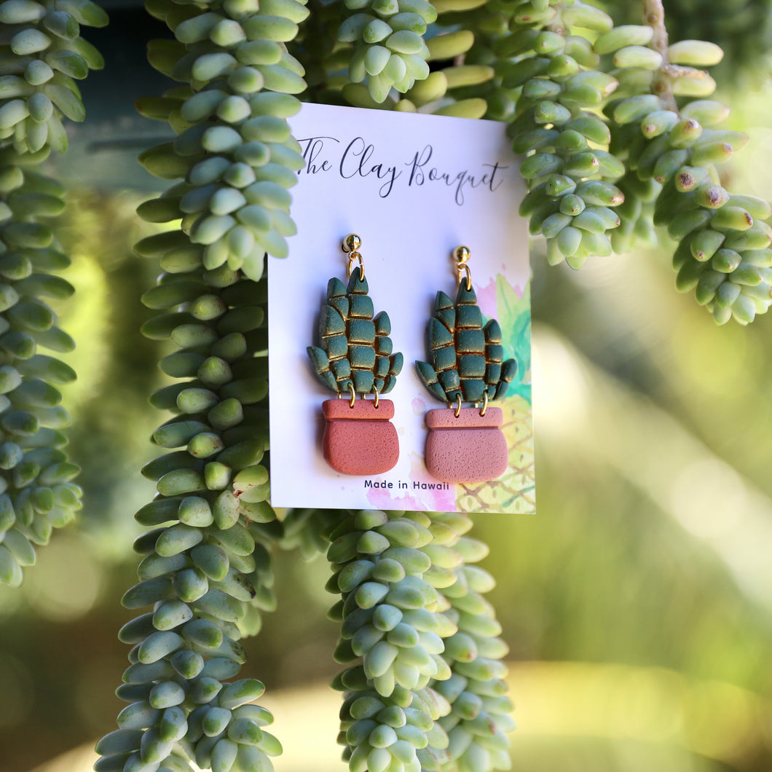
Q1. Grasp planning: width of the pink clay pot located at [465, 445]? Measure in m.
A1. 0.019 meters.

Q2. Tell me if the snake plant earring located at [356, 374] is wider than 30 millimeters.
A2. No.

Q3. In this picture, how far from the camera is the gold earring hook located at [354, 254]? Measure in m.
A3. 0.249 meters.

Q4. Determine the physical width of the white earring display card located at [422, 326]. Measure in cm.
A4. 5.8 centimeters.

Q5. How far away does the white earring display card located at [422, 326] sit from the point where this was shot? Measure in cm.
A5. 25.4 centimeters.

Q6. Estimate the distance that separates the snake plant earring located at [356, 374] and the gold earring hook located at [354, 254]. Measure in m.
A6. 0.028 meters.

